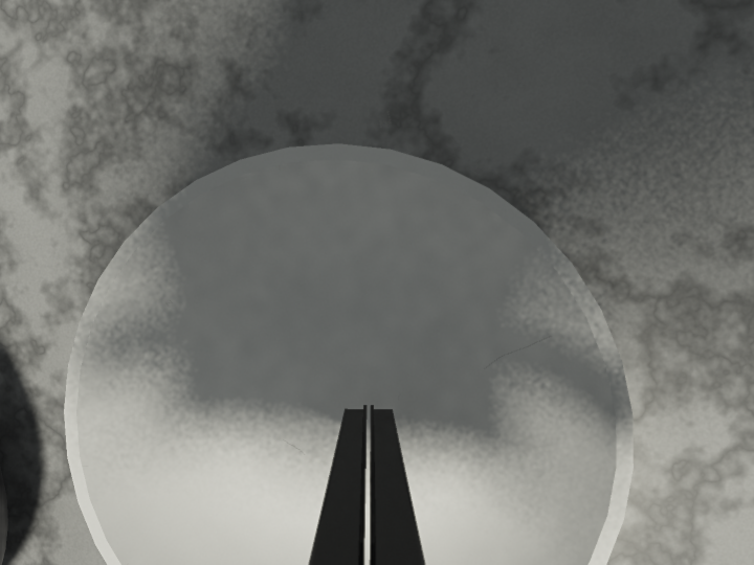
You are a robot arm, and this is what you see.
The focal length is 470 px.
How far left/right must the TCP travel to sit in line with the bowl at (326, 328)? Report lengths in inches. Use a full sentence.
To be in line with the bowl at (326, 328), the fingertips should slide 0.4 in to the left.
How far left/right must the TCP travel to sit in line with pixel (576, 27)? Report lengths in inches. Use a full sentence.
To be in line with pixel (576, 27), the fingertips should slide 1.9 in to the right.
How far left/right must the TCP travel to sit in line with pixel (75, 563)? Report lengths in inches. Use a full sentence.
To be in line with pixel (75, 563), the fingertips should slide 3.2 in to the left.
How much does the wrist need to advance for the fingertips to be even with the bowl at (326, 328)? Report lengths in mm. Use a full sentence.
The fingertips would draw level with the bowl at (326, 328) after a forward move of 15 mm.
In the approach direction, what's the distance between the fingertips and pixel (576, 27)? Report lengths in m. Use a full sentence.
The approach depth from the fingertips to pixel (576, 27) is about 0.030 m.
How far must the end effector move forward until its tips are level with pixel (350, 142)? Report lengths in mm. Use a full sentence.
The along-axis distance from the fingertips to pixel (350, 142) works out to 30 mm.
